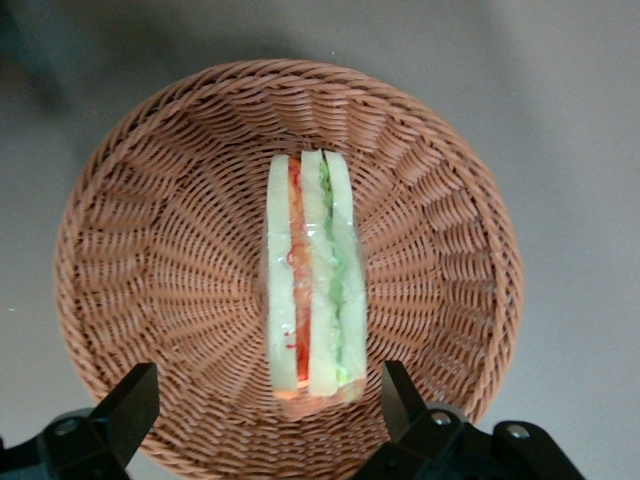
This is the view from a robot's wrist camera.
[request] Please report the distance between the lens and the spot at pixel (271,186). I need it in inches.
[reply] 9.2 in
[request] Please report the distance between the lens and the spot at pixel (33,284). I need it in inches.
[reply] 12.0 in
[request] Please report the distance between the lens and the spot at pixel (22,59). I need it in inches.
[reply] 10.7 in
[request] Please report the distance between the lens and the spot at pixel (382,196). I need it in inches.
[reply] 10.5 in
